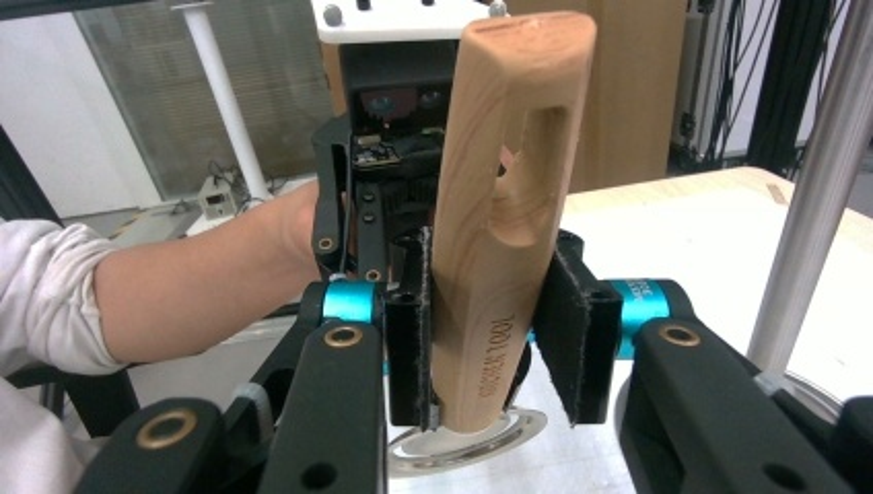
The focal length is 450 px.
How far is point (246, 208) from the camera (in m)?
2.13
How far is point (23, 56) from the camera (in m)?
2.23
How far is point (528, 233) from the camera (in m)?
0.08
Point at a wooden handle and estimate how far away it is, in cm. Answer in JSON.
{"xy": [526, 54], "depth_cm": 6.4}
